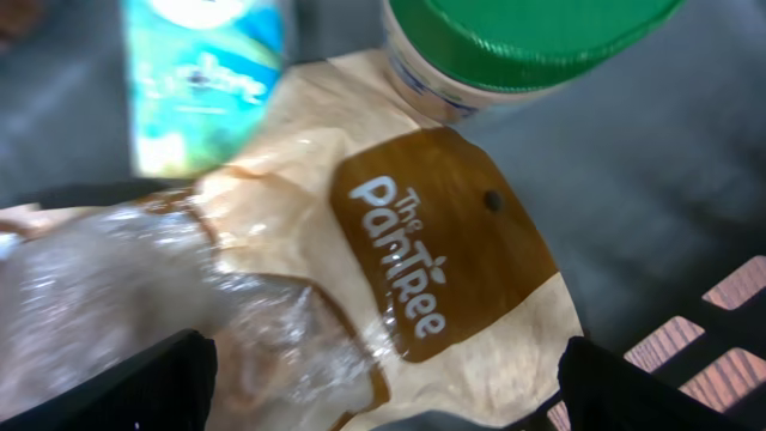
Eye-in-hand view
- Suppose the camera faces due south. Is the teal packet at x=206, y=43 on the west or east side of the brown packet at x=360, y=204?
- East.
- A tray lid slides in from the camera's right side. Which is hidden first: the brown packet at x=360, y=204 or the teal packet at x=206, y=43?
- The brown packet.
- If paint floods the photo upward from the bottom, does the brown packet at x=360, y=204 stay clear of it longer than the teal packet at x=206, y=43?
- No.
